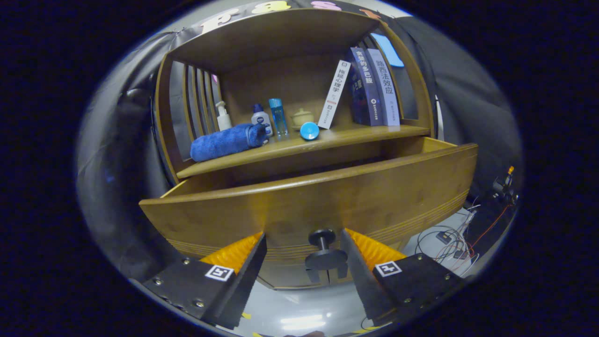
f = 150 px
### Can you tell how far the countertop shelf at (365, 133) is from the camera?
Around 24.2 centimeters.

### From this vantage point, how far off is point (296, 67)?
Around 44.1 centimeters.

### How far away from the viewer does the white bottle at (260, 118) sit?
Around 45.5 centimeters.

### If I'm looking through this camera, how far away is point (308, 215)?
Around 13.5 centimeters.

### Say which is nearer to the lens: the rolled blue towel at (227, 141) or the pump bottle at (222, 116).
The rolled blue towel.

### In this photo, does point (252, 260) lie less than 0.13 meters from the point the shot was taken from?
Yes.

